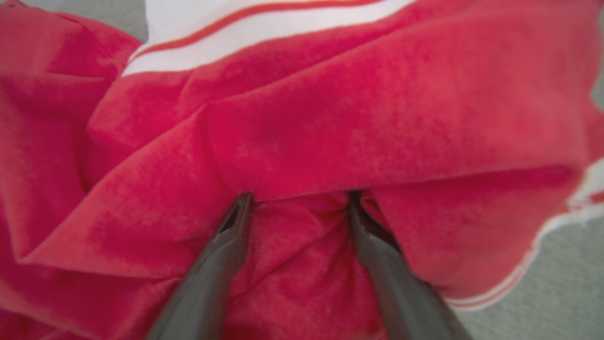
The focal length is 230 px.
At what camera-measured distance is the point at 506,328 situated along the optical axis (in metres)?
0.085

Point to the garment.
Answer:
[378,94]

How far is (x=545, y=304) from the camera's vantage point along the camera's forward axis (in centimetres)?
8.7

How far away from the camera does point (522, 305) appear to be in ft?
0.284

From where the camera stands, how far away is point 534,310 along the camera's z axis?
86 mm

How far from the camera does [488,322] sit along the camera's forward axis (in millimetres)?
85

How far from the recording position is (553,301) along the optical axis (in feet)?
0.285

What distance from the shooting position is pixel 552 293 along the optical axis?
0.287ft
